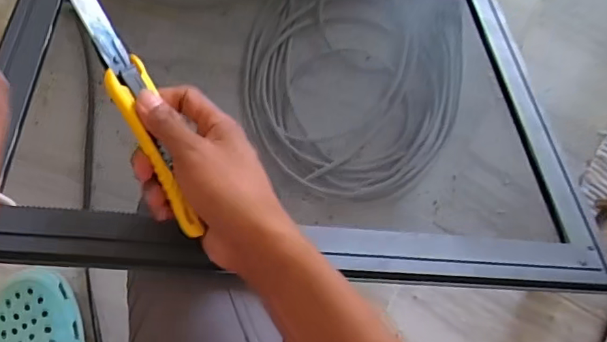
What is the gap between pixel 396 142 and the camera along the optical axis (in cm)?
68.7

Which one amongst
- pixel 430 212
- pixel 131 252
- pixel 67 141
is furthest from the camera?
pixel 430 212

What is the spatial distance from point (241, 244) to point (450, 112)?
1.595ft

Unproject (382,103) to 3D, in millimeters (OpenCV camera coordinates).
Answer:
(107, -93, 692)

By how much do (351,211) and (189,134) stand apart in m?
0.41

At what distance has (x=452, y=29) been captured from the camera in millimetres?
703

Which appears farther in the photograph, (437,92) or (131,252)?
(437,92)

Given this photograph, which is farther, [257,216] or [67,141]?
[67,141]

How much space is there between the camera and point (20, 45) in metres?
0.44

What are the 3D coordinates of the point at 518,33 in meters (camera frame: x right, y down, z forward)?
(0.307, -0.198, 0.743)

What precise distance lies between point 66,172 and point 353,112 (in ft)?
1.30

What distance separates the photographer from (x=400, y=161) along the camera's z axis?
685 millimetres

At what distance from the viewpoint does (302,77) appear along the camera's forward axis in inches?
26.75

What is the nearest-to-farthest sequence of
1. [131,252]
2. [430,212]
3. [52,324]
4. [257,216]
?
[257,216] → [131,252] → [52,324] → [430,212]

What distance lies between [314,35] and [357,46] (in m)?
0.06

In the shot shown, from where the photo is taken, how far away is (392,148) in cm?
68.6

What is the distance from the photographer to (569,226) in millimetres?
472

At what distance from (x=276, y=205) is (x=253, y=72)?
0.40 metres

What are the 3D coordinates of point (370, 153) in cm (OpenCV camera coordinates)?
(9.0, -2.4, 68.4)

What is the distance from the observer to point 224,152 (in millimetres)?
303

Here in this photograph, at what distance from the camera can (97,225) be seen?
36.7 centimetres

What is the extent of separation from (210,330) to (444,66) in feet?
1.64
